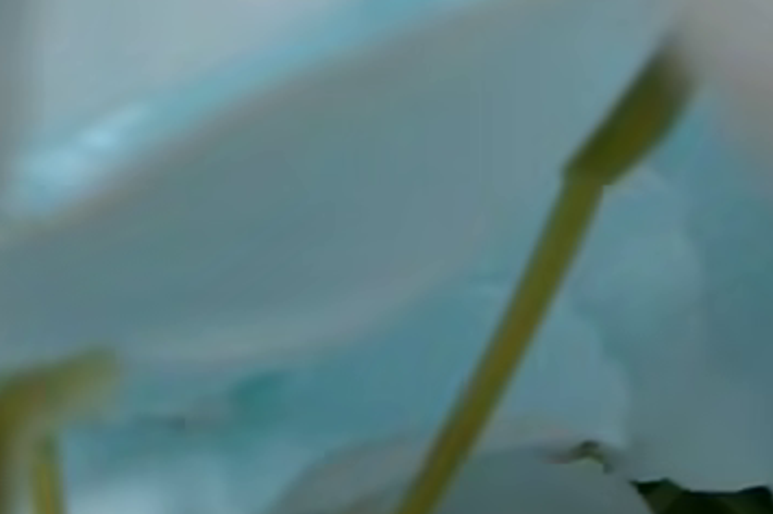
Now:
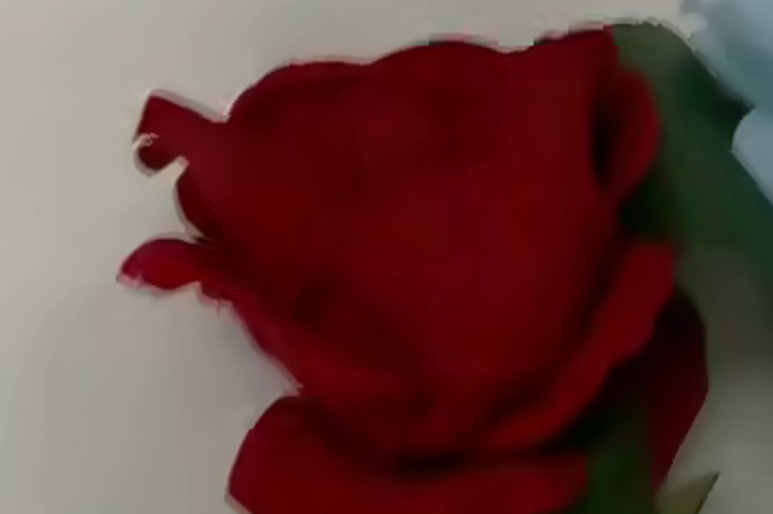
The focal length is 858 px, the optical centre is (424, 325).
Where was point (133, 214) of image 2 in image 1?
out of view
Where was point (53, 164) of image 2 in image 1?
out of view
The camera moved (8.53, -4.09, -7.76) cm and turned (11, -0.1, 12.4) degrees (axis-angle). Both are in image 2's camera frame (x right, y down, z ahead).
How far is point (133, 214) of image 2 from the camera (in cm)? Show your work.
In image 1: out of view, so can't triangulate
Depth ~ 17.2 cm
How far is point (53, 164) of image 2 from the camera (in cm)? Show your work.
In image 1: out of view, so can't triangulate
Depth ~ 17.1 cm
